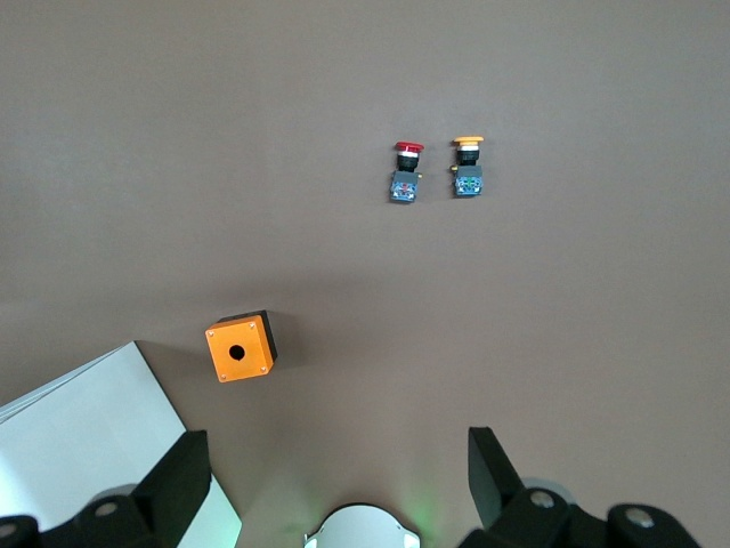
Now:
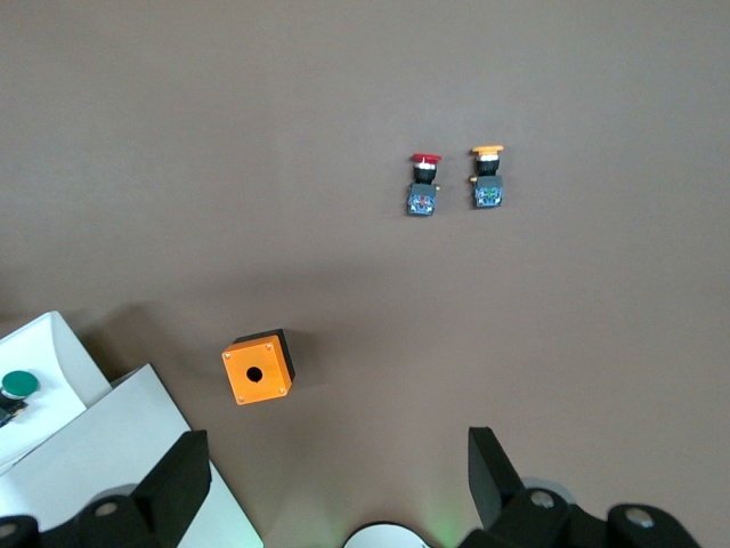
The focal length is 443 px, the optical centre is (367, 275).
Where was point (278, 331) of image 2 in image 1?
[262, 312]
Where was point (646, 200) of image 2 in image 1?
[619, 194]
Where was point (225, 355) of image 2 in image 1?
[208, 333]
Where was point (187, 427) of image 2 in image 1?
[169, 404]
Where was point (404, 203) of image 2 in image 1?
[387, 190]
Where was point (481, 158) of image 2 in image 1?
[462, 148]
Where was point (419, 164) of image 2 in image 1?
[402, 153]
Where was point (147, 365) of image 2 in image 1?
[131, 343]
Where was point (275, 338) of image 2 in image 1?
[258, 318]
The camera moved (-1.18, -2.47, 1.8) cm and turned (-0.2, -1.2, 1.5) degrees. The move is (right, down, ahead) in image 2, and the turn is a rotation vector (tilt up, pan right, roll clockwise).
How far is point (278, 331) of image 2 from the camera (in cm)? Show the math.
Match in image 1: (262, 312)
Lens distortion: small
Without the rotation = (262, 312) rotated by (0.2, 1.2, -1.5) degrees = (273, 313)
Shift in y = 313 - 331 = -18 px
Pixels from centre = 313 - 275 = 38 px
Depth = (focal length * move down - pixels from centre * move ahead) / shift = (443 * (-2.47) - 38 * 1.8) / (-18) = (-1094.21 - 68.4) / (-18) = -1162.61 / (-18) = 64.6 cm
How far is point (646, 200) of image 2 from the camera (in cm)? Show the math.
Match in image 1: (619, 194)
Lens distortion: small
Without the rotation = (619, 194) rotated by (0.2, 1.2, -1.5) degrees = (629, 185)
Shift in x = 629 - 646 = -17 px
Pixels from centre = 629 - 367 = 262 px
Depth = (focal length * move right - pixels from centre * move ahead) / shift = (443 * (-1.18) - 262 * 1.8) / (-17) = (-522.74 - 471.6) / (-17) = -994.34 / (-17) = 58.5 cm
